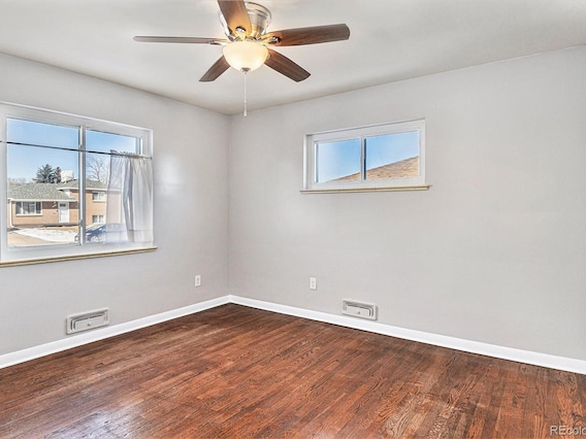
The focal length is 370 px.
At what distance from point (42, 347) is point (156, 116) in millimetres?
2323

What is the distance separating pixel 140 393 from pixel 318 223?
2.28 m

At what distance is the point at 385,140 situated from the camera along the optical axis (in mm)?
3572

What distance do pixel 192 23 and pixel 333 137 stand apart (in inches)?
77.3

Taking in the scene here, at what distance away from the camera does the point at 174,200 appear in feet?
13.1

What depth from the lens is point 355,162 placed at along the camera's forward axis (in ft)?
12.3

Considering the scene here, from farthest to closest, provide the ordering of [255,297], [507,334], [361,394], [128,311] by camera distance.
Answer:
[255,297] > [128,311] > [507,334] > [361,394]

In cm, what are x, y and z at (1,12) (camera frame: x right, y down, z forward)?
(-171, -121, 213)

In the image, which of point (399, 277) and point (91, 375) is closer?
point (91, 375)

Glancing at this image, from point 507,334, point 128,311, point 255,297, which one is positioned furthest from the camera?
point 255,297

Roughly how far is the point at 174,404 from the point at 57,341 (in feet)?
4.79

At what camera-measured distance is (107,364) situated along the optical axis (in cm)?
278

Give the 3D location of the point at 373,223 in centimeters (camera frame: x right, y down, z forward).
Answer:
(78, 3, 355)

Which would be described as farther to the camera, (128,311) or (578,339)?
(128,311)

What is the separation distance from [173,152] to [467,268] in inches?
121

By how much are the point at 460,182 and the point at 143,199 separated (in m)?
2.94

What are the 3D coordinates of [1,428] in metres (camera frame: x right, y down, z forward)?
(-1.56, 1.12, 1.94)

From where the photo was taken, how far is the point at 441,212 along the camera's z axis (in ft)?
10.5

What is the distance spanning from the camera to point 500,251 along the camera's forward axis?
2.92 metres

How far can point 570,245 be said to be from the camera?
2673 millimetres

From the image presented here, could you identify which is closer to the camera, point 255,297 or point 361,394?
point 361,394

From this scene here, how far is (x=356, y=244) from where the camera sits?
12.0 feet

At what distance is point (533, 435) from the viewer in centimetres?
194
